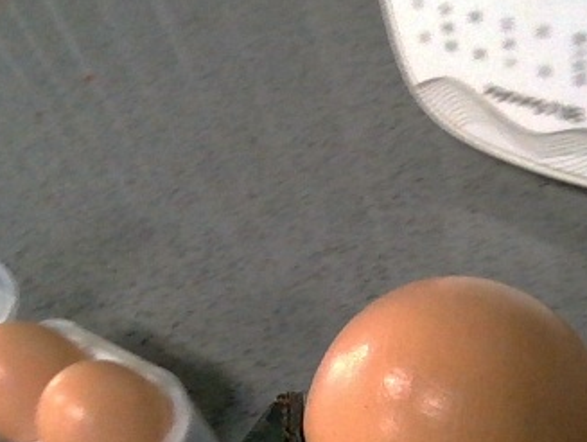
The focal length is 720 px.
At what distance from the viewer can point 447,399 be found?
0.083 meters

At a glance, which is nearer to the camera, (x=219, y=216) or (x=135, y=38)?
(x=219, y=216)

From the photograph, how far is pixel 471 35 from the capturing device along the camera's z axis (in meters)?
0.281

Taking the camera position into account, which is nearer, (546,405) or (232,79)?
(546,405)

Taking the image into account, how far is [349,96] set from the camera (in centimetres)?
43.7

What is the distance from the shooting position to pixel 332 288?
0.326 meters

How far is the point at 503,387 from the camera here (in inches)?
3.26

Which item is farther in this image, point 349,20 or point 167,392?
point 349,20

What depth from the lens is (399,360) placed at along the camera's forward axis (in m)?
0.087

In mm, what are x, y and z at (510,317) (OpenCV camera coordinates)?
(28, 12, 90)

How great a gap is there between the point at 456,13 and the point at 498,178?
9.1cm

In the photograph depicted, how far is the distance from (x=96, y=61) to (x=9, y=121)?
3.21 inches

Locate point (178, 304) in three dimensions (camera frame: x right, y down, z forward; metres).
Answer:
(-0.055, 0.041, 0.355)

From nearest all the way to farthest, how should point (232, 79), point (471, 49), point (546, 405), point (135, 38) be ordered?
point (546, 405), point (471, 49), point (232, 79), point (135, 38)

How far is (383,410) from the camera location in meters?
0.085

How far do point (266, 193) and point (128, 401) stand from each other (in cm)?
17.1

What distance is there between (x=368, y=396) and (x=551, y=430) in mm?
23

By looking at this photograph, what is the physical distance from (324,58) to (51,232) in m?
0.203

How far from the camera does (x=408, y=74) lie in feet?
1.090

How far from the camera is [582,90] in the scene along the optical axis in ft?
0.836

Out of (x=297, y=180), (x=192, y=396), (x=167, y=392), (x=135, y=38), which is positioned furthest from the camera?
(x=135, y=38)

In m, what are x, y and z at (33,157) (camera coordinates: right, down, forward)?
(-0.178, -0.043, 0.520)

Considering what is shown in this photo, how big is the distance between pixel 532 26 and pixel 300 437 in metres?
0.211
